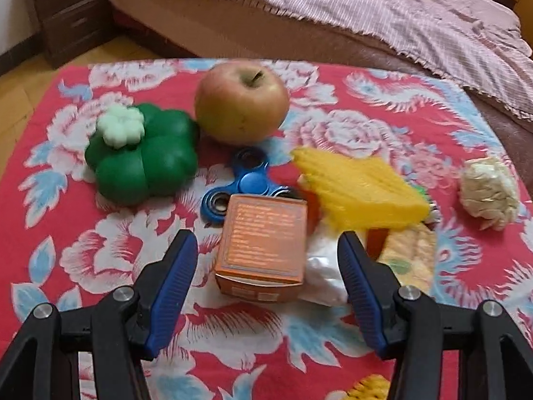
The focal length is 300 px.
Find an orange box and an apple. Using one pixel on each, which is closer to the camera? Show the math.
Orange box: pixel (262, 248), depth ≈ 14.8 cm
Apple: pixel (241, 101), depth ≈ 20.5 cm
Depths: 14.8 < 20.5
Closer: orange box
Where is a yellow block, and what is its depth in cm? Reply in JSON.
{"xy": [361, 194], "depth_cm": 17.4}
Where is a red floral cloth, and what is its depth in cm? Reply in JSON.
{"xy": [246, 376], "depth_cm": 13.8}
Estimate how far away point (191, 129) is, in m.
0.226
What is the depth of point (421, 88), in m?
0.351
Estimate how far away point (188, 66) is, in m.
0.319
